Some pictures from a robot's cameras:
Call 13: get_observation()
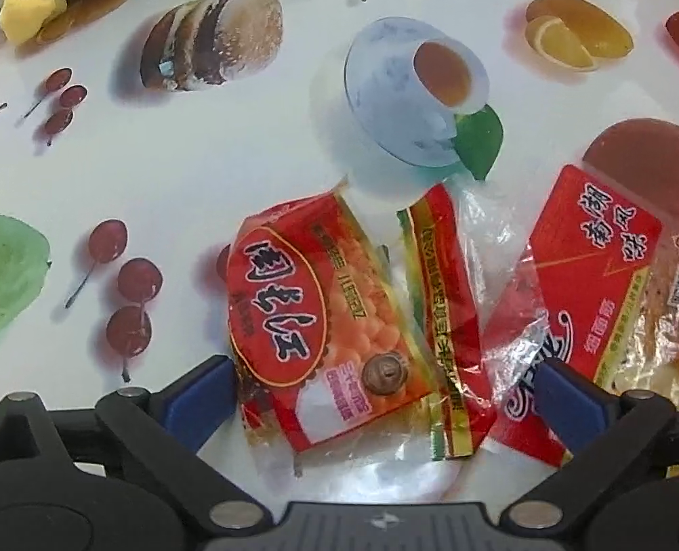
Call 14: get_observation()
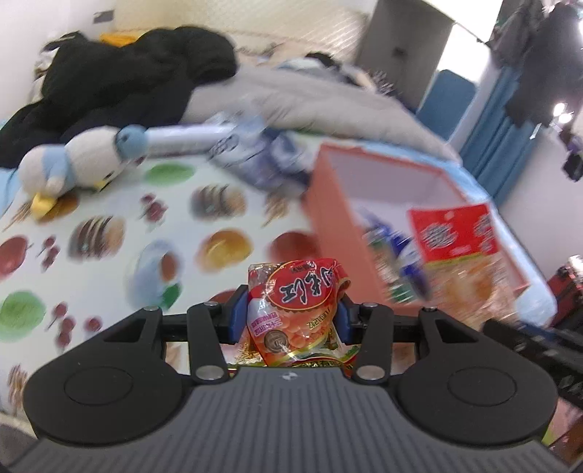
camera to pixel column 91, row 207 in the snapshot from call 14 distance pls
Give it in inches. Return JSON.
{"estimate_in": 15.2}
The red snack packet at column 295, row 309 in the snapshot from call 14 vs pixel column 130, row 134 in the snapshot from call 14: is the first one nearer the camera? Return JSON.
{"estimate": true}
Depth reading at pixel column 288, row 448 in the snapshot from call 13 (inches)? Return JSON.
{"estimate_in": 5.8}
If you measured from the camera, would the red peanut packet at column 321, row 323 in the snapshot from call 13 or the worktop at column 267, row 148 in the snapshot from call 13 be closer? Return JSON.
{"estimate": "red peanut packet"}
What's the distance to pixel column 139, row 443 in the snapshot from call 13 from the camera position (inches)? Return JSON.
{"estimate_in": 3.1}
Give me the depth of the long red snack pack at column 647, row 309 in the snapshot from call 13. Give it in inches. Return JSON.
{"estimate_in": 6.1}
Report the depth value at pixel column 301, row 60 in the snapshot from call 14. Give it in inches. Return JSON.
{"estimate_in": 46.6}
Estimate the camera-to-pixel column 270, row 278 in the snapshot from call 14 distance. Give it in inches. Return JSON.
{"estimate_in": 5.5}
